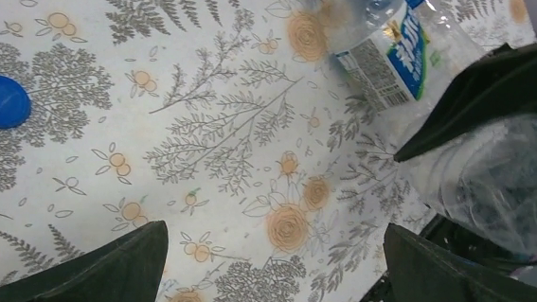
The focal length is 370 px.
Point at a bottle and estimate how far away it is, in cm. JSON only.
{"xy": [510, 179], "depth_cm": 15.3}
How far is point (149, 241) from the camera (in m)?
0.13
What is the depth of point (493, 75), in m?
0.22
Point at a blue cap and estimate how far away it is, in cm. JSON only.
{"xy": [6, 97], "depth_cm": 21.5}
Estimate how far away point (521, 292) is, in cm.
8.1
